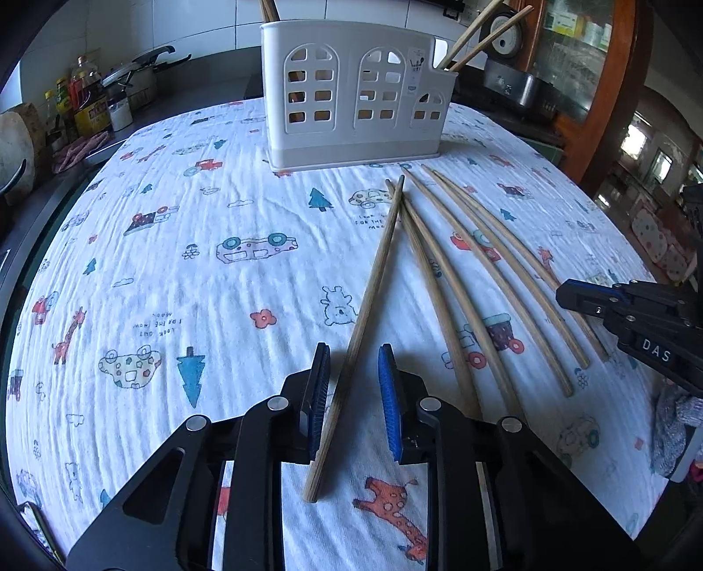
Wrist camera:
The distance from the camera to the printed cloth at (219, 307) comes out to 5.5 inches.
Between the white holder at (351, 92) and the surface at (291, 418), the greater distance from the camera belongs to the white holder at (351, 92).
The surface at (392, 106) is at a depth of 8.4 inches.
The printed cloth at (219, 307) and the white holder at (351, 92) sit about 7.8 inches from each other.
